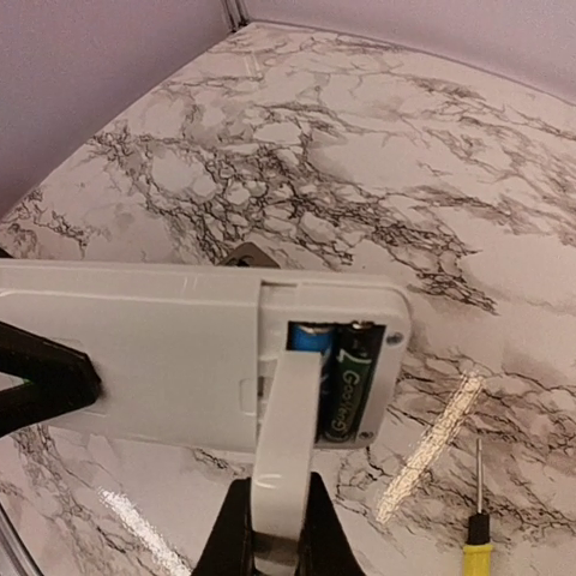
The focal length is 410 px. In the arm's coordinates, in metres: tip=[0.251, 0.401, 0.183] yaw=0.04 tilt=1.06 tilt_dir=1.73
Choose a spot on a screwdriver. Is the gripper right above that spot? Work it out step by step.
Screwdriver: at (479, 546)
Going straight down, the gripper lands at: (326, 512)
Offset right in the picture ≈ 0.092 m
Offset up in the picture ≈ -0.035 m
Picture right, in the arm's axes = (cos(yaw), sin(yaw)) = (cos(0.04), sin(0.04)) = (0.999, 0.040)
Picture up, in the arm's axes = (-sin(yaw), cos(yaw)) = (-0.040, 0.999)
Move = offset right * picture right + offset up * picture up = 0.092 * (0.999, 0.040) + (-0.035) * (-0.040, 0.999) = (0.093, -0.031) m
New position = tip + move = (0.251, 0.401) + (0.093, -0.031) = (0.344, 0.370) m
Length of the move = sqrt(0.093^2 + (-0.031)^2) = 0.098 m
Lined up (within 0.02 m)? 0.098 >= 0.02, so no
